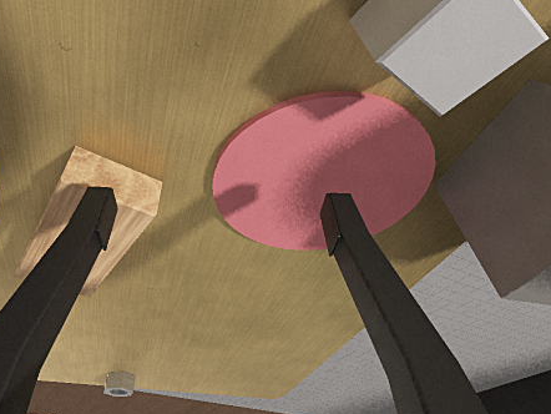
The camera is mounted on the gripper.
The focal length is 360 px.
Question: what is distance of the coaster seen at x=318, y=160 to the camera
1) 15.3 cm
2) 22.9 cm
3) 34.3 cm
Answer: 1

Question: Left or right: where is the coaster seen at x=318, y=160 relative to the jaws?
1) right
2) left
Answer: 1

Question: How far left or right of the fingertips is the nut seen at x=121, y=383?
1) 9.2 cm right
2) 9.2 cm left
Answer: 2

